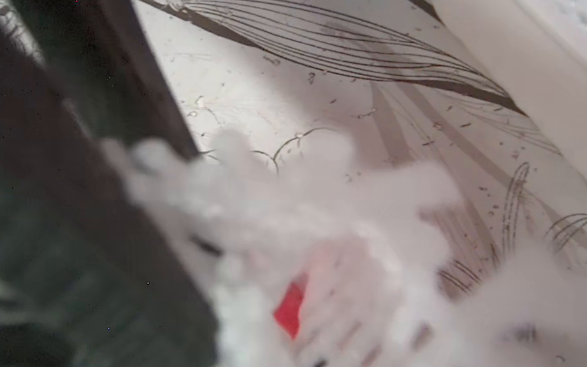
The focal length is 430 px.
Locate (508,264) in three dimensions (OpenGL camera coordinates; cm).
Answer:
(8.9, -3.0, -18.2)

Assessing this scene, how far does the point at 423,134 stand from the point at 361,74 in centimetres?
4.2

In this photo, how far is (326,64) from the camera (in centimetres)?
21.5

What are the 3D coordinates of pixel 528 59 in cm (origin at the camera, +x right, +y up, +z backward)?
(9.4, 4.7, -16.7)

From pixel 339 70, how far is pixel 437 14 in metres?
0.061

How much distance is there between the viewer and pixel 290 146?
8.01 inches

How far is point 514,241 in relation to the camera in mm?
185

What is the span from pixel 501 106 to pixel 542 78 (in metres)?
0.037

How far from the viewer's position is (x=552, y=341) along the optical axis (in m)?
0.173

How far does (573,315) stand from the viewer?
0.176 metres

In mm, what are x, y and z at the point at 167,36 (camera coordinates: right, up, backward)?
(-68, 75, -226)

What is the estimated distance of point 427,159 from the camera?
0.647ft

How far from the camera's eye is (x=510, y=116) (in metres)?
0.201

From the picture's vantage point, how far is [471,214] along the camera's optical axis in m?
0.189

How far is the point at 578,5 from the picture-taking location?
140 millimetres
